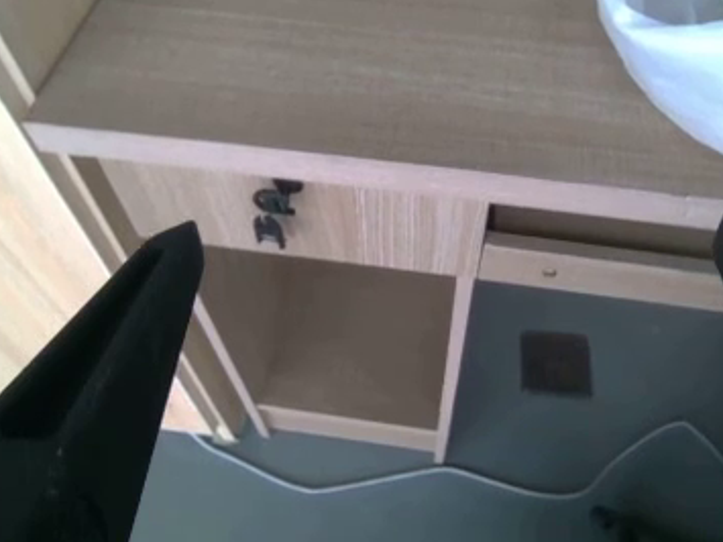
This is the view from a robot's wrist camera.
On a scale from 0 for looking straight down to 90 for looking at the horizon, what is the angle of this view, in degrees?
33 degrees
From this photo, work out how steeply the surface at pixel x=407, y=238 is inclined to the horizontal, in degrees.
89 degrees
